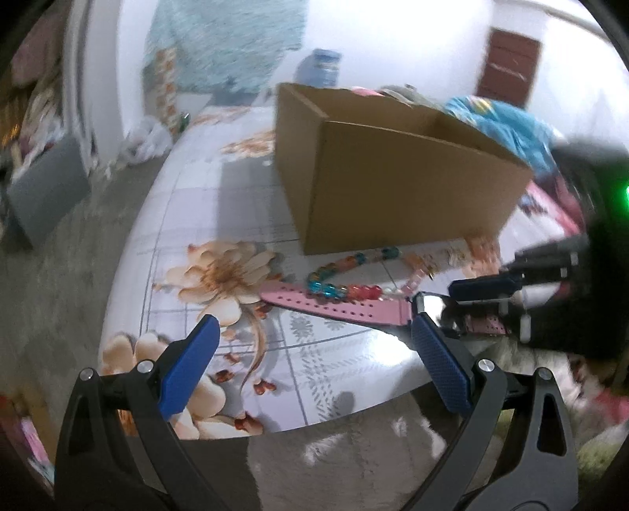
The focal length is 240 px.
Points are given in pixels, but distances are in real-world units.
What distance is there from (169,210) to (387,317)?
0.749 feet

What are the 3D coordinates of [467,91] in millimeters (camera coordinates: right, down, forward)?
(1913, -2021, 2127)

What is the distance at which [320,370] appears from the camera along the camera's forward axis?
0.134m

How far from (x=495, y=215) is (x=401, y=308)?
192 mm

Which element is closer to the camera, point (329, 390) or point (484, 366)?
point (484, 366)

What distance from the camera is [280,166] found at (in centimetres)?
27.8

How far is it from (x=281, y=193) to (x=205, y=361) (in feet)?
0.688

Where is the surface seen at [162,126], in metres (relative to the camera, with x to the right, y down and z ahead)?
(-1.174, -0.941, 1.373)

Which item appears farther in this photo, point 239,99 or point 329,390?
point 239,99

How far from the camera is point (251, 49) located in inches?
56.22

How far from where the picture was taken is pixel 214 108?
0.556 meters

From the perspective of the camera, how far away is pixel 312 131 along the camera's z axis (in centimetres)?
14.4

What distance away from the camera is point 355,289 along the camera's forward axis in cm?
17.5

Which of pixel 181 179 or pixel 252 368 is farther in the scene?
pixel 181 179

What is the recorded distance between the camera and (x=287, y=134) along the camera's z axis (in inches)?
8.79

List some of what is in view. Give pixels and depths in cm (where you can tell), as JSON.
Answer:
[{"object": "glossy floral cover", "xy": [220, 271], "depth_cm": 17.3}, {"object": "grey panel", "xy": [43, 189]}, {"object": "box", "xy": [393, 185], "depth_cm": 17.0}]

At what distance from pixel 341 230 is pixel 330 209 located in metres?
0.025

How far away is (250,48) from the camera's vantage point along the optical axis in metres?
1.416
